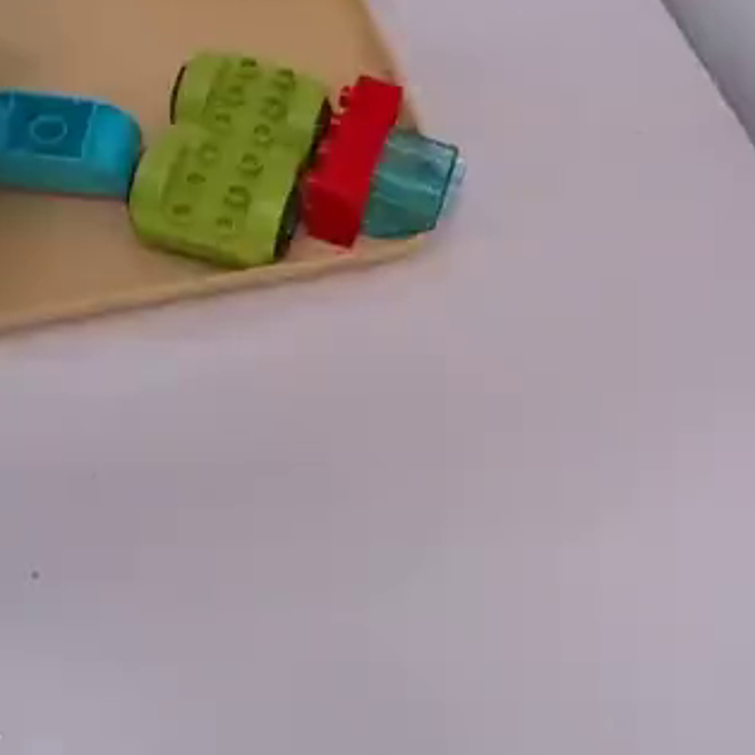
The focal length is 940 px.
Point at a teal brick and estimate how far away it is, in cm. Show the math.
Location: (413, 183)
Opposite edges: (394, 238), (431, 139)
Apparent size = sqrt((431 - 394)**2 + (238 - 139)**2) = 106 px
True size ~ 4.2 cm
Distance = focal length * true size / apparent size = 940 * 4.2 / 106 = 37.2 cm
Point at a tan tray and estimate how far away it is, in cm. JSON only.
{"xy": [75, 29], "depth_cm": 41.0}
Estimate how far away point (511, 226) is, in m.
0.40
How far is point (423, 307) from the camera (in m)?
0.37
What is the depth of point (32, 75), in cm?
39.4
